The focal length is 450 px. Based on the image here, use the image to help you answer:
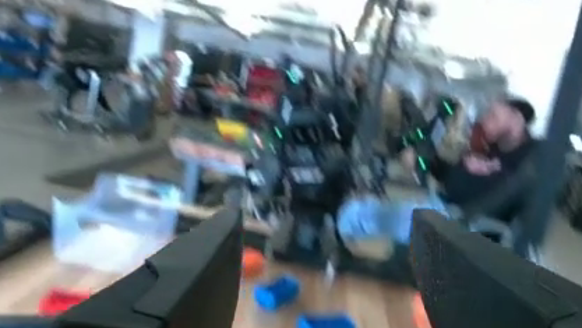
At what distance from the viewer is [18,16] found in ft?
15.368

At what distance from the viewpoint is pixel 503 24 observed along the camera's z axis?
4002mm

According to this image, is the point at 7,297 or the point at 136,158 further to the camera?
the point at 136,158

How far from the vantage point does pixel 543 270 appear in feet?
0.244

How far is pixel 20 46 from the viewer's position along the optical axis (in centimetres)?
475.6

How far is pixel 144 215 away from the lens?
0.749m

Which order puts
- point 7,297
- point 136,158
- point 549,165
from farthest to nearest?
point 136,158 → point 549,165 → point 7,297

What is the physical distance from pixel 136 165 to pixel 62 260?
4050 millimetres

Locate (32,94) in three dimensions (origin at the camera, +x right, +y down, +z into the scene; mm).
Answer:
(-2806, -760, 4882)

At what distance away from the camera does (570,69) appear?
0.717m

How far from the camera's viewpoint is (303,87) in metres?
0.632

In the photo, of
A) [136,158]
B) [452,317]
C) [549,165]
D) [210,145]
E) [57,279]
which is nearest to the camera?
[452,317]

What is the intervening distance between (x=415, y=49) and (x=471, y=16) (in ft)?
1.852

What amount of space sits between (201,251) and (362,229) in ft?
2.362

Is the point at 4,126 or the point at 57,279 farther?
the point at 4,126

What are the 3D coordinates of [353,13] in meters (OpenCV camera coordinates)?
(0.663, -1.587, 4.709)

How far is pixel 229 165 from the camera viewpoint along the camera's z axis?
1863 mm

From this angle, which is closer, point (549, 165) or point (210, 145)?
point (549, 165)

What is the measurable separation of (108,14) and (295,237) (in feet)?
15.715

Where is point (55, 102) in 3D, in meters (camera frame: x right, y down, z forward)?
(-2.586, -0.675, 4.932)

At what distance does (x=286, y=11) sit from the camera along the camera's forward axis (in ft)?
15.653

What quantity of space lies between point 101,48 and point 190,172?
11.881 ft

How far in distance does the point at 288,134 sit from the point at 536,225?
443 millimetres
